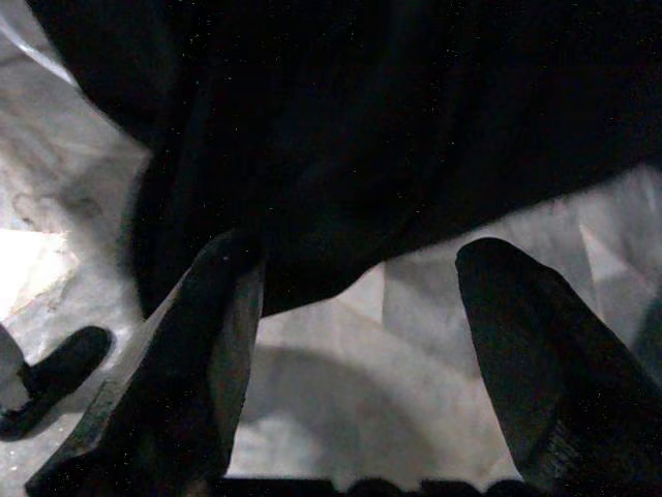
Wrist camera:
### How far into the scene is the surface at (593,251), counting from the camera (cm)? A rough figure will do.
Approx. 90 cm.

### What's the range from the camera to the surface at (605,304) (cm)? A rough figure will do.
Approx. 85 cm.

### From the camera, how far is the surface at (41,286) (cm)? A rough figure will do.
Approx. 70 cm.

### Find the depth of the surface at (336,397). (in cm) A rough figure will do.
Approx. 69 cm.

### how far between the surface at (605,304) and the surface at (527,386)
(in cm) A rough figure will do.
Approx. 95 cm.

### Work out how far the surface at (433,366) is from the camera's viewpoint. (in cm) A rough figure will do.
Approx. 74 cm.

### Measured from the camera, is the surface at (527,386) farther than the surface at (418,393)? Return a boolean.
False

